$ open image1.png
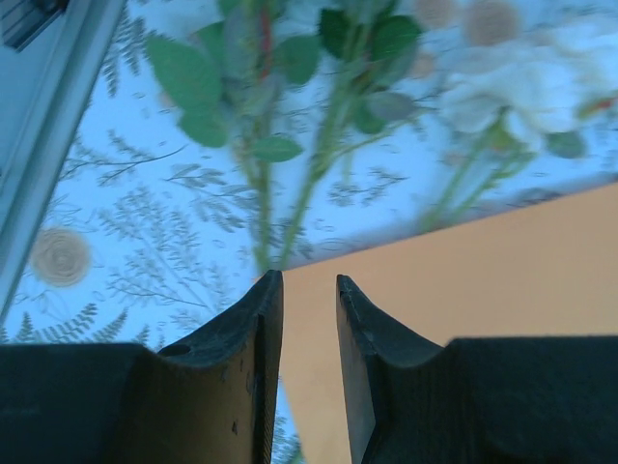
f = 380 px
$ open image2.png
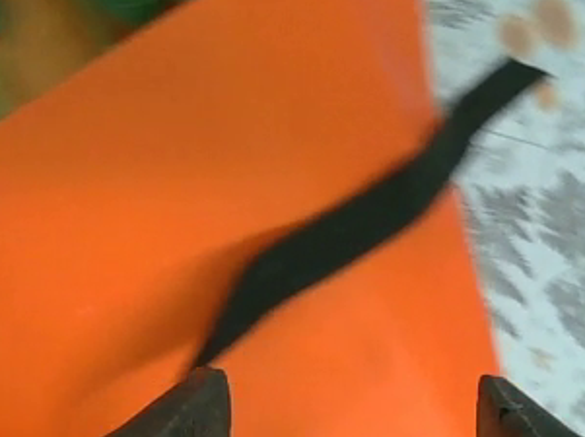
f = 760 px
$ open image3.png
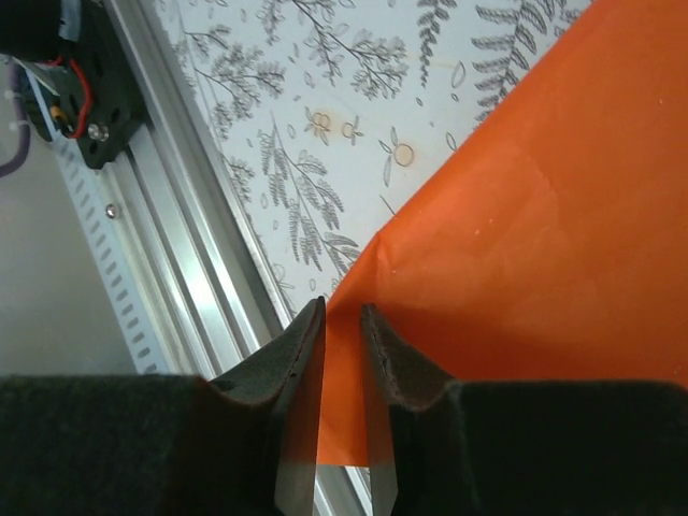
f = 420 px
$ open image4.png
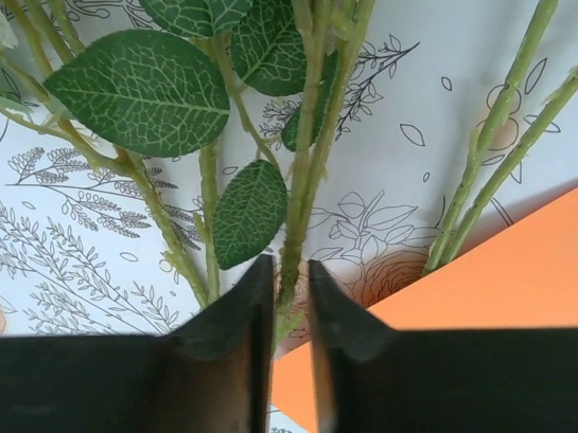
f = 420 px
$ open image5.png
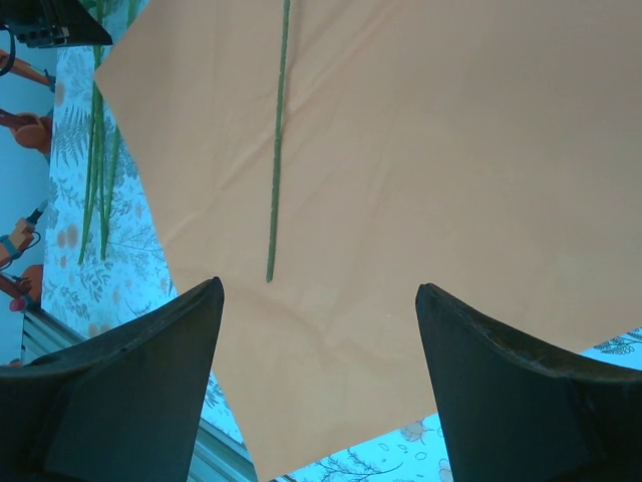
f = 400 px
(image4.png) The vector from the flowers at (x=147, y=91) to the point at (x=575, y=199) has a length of 5 inches.
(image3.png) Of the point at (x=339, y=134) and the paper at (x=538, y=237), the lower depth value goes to the paper at (x=538, y=237).
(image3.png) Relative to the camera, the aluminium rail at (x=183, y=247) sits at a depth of 10 inches.
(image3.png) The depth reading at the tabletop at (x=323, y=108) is 7 inches.
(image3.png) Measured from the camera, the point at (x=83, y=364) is 14 inches away.
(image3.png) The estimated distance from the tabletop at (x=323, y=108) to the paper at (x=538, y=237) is 4 inches.
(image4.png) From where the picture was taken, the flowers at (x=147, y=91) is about 4 inches away.
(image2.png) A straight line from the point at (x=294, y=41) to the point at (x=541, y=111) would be 8 inches long.
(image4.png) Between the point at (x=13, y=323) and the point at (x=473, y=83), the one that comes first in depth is the point at (x=473, y=83).
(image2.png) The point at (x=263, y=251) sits 11 inches from the camera.
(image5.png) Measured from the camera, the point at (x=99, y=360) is 3 inches away.
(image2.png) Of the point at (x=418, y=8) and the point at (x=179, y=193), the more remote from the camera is the point at (x=418, y=8).
